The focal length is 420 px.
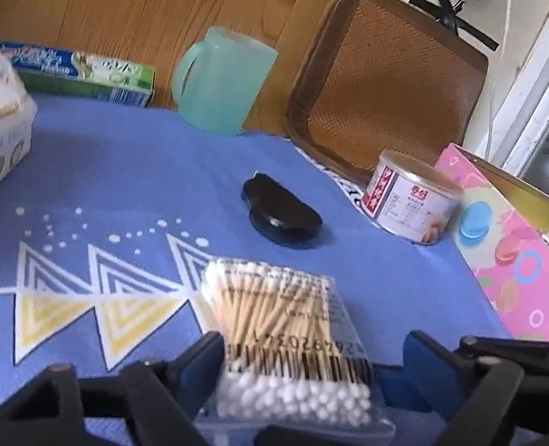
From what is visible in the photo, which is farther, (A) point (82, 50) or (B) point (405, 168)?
(A) point (82, 50)

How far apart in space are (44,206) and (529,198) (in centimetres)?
56.7

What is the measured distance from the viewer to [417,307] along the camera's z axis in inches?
10.21

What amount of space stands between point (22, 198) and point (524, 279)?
346 mm

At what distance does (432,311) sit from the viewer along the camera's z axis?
261 mm

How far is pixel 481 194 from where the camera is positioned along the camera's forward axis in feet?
1.202

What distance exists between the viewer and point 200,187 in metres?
0.292

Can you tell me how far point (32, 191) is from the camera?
0.212 m

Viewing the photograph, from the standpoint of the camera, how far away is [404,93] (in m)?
0.578

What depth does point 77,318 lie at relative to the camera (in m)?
0.153

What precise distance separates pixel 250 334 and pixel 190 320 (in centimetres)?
4.1

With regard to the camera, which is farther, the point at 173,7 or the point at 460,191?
the point at 173,7

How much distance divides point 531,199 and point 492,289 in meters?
0.279

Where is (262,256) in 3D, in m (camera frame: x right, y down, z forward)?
(-0.007, 0.020, 0.245)

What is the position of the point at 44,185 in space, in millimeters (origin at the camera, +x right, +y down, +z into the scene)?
(-137, -23, 221)

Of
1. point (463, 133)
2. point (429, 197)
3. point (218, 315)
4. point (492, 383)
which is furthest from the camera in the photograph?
point (463, 133)

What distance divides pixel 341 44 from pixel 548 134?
1.626ft

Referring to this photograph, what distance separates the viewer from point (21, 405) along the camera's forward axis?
0.070m

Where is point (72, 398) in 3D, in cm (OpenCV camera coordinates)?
(-4.3, 3.5, 7.4)

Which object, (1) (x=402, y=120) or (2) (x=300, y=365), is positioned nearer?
(2) (x=300, y=365)

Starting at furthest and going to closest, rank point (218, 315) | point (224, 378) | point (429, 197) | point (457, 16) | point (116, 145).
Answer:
point (457, 16) → point (429, 197) → point (116, 145) → point (218, 315) → point (224, 378)

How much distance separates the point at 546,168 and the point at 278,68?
0.560 meters

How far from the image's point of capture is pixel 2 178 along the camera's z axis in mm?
204
